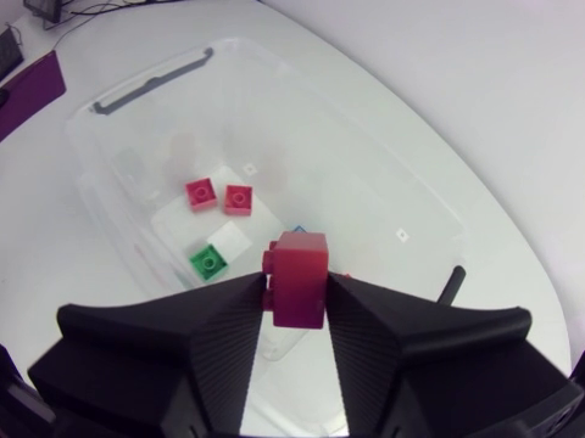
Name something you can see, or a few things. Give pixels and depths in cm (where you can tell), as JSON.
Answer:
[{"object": "purple mat", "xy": [5, 102]}, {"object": "red plastic duplo brick", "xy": [299, 279], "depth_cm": 10.0}]

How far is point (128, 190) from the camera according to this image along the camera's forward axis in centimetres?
25.7

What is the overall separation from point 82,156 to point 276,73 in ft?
0.552

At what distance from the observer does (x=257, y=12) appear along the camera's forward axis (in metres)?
0.576

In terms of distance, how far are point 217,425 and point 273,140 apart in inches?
9.87

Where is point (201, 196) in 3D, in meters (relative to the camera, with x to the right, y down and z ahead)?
(-0.107, -0.026, 0.316)

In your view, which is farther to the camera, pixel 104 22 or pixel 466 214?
pixel 104 22

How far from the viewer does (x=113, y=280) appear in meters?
0.272

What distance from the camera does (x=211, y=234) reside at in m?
0.321

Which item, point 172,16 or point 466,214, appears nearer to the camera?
point 466,214

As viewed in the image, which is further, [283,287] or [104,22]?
[104,22]

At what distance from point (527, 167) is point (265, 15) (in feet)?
2.331

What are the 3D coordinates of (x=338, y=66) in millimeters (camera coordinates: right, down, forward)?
(97, -327, 525)

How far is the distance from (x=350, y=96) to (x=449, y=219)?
0.381 m

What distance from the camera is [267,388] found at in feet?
0.862

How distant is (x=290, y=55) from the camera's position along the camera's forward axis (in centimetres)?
50.7

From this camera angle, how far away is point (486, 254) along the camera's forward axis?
1.315 ft

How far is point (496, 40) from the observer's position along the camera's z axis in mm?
301
